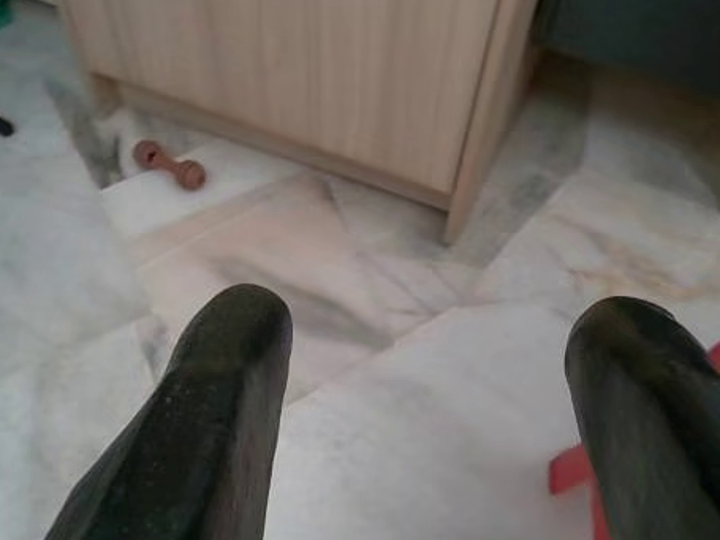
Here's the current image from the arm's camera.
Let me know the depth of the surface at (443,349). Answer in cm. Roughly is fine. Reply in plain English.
From the lens, the surface at (443,349) is about 78 centimetres away.
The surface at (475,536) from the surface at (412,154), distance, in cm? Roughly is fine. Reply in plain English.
The surface at (412,154) lies at a distance from the surface at (475,536) of about 44 centimetres.
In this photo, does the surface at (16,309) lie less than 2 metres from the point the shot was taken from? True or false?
true
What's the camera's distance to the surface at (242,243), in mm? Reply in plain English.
Relative to the camera, the surface at (242,243) sits at a depth of 861 millimetres.
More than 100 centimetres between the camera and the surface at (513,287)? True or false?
false
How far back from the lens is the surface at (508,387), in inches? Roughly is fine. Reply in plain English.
Looking through the camera, the surface at (508,387) is about 30 inches away.
